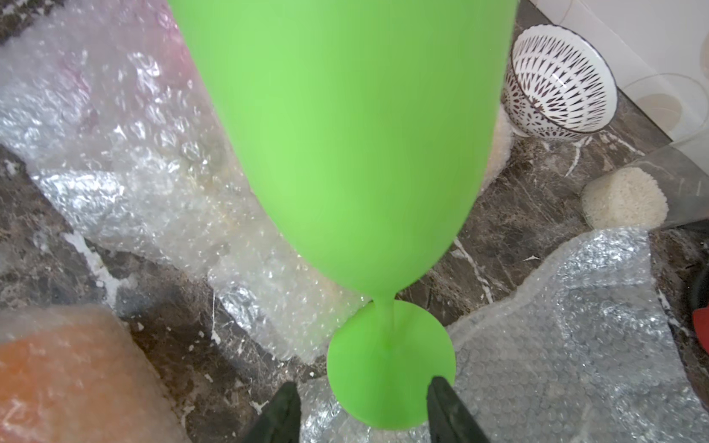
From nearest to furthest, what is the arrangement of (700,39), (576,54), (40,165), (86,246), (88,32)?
(40,165)
(88,32)
(86,246)
(576,54)
(700,39)

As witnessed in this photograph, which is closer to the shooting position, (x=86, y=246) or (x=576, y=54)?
(x=86, y=246)

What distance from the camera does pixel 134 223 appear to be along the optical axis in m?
0.160

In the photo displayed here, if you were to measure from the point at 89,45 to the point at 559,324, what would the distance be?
0.394 metres

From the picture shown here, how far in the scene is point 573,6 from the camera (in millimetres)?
384

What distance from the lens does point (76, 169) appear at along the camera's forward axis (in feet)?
0.500

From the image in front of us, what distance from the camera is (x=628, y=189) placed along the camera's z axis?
27.0 centimetres

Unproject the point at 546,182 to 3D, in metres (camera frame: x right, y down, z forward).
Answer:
(0.206, -0.039, 0.303)

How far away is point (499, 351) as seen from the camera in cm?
23.8

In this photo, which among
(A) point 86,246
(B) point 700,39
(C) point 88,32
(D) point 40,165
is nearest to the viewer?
(D) point 40,165

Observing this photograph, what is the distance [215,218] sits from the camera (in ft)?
0.518

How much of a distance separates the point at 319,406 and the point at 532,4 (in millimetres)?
543

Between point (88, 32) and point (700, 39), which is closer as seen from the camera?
point (88, 32)

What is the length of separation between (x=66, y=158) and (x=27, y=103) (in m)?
0.052

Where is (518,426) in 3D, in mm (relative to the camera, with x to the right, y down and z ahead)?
(133, 155, 223)

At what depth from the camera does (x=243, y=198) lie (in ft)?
0.529

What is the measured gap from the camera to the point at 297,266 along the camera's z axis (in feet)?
0.507

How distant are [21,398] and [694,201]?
17.03 inches

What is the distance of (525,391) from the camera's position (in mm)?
232

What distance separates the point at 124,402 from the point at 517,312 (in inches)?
11.25

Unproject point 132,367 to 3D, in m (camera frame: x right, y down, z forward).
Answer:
(-0.126, 0.078, 0.165)

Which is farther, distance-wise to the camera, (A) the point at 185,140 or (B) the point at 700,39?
(B) the point at 700,39

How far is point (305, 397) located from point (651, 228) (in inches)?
13.64
